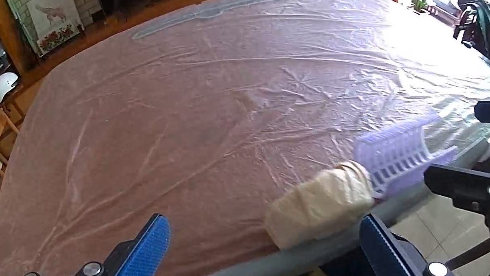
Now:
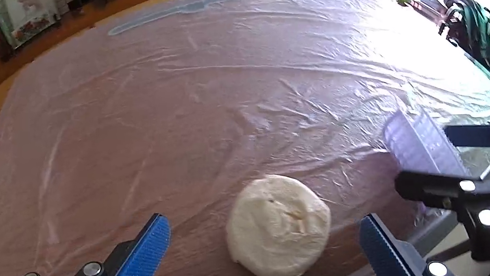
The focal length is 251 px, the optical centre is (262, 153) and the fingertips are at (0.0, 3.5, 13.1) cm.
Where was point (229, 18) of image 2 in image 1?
[240, 21]
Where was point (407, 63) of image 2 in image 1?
[404, 53]
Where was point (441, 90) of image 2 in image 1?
[435, 74]
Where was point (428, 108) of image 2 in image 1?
[420, 89]
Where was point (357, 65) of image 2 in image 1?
[353, 55]
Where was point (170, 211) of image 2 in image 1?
[180, 169]
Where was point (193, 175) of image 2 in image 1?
[201, 142]
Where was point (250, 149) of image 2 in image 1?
[251, 121]
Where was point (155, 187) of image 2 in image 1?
[169, 152]
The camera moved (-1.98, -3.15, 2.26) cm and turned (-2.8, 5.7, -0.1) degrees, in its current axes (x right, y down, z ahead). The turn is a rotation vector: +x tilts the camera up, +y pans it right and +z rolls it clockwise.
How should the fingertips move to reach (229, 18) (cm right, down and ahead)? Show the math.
Same point in image 1: (240, 21)
Lens distortion: too large to triangulate
Estimated depth: about 28.4 cm
Right of the camera: about -4.2 cm
Down from the camera: about -17.2 cm
Offset = (right, down, depth) - fingertips = (-4.2, -17.2, 28.4) - (0.0, 3.5, 13.1) = (-4.2, -20.7, 15.3) cm
Between the fingers? no
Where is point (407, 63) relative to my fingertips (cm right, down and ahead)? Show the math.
Same point in image 1: (404, 53)
Lens distortion: significant, but it mostly cancels in the depth
Without the rotation = (404, 53) rotated by (2.8, -5.7, 0.1) degrees = (375, 44)
Shift in x = 375 - 407 = -32 px
Pixels from centre = 375 - 262 = 113 px
Depth = (focal length * move right - pixels from centre * move ahead) / shift = (251 * (-1.98) - 113 * 2.26) / (-32) = (-496.98 - 255.38) / (-32) = -752.36 / (-32) = 23.5 cm
Right of the camera: about 16.3 cm
Down from the camera: about -10.1 cm
Offset = (right, down, depth) - fingertips = (16.3, -10.1, 23.5) - (0.0, 3.5, 13.1) = (16.3, -13.6, 10.4) cm
Between the fingers? no
